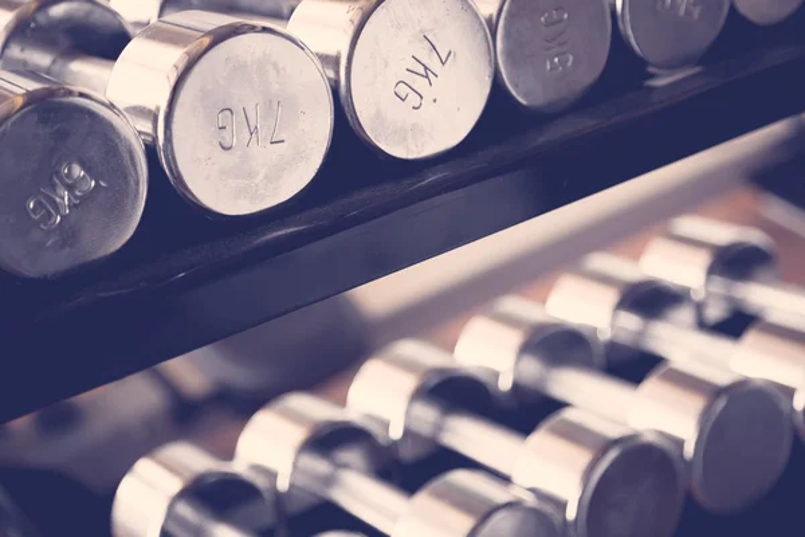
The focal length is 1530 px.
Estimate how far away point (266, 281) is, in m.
0.649
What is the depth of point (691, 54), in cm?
79.4
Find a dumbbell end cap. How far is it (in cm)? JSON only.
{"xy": [244, 120], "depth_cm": 64.2}
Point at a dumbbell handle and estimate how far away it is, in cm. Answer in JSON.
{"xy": [674, 340], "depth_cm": 100.7}
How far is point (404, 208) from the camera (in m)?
0.684
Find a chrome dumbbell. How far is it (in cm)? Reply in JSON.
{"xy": [664, 402], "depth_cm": 88.8}
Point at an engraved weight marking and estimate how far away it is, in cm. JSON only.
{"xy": [61, 195], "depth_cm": 60.5}
